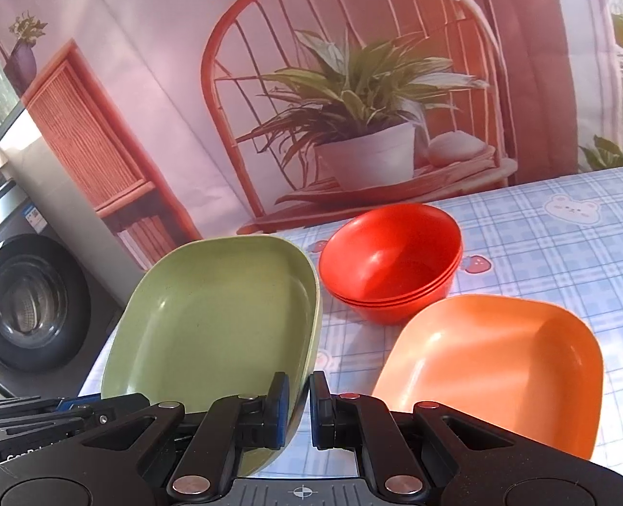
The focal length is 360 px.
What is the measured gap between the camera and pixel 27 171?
3.268 feet

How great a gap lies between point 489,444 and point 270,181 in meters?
0.515

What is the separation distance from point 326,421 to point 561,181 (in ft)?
1.368

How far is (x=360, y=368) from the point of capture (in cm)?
26.9

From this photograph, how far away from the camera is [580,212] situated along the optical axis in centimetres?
29.5

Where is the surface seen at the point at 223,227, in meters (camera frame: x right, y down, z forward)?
(-0.151, -0.045, 0.609)

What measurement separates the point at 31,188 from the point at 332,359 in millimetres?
1336

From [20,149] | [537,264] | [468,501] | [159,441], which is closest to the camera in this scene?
[468,501]

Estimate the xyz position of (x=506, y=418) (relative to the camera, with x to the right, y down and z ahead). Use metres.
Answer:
(0.127, 0.102, 0.189)

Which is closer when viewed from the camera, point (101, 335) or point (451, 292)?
point (451, 292)

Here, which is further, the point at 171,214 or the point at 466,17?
the point at 171,214

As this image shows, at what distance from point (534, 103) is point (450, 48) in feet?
0.483

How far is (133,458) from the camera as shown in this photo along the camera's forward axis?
56 millimetres

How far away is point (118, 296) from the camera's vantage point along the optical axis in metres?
1.371

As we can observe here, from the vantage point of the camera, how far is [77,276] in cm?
113.8

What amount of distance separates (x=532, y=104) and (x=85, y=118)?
67.9cm

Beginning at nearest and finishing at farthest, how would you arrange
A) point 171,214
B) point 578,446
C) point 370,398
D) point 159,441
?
point 159,441
point 370,398
point 578,446
point 171,214

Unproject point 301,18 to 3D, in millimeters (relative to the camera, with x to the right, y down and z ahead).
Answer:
(-9, -293, 380)

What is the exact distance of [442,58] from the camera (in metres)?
0.392

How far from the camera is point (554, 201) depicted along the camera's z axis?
1.070ft

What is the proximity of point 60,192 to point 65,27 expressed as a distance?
86.1 cm

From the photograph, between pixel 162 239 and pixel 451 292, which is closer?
pixel 451 292

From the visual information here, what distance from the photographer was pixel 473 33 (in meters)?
0.360
